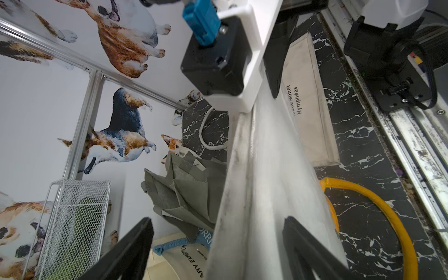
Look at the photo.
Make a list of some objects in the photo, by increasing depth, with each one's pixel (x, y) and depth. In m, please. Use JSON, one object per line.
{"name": "white wire mesh basket", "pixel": [72, 244], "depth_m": 0.375}
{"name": "gray-green fabric bag", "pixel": [188, 198], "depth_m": 0.375}

